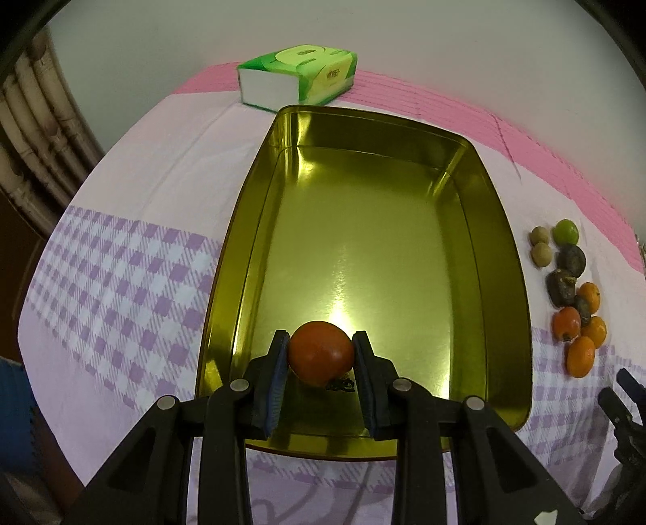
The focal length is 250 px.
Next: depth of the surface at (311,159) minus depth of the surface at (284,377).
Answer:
4.3in
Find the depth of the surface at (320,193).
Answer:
7.5in
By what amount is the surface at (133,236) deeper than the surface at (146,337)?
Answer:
1.3in
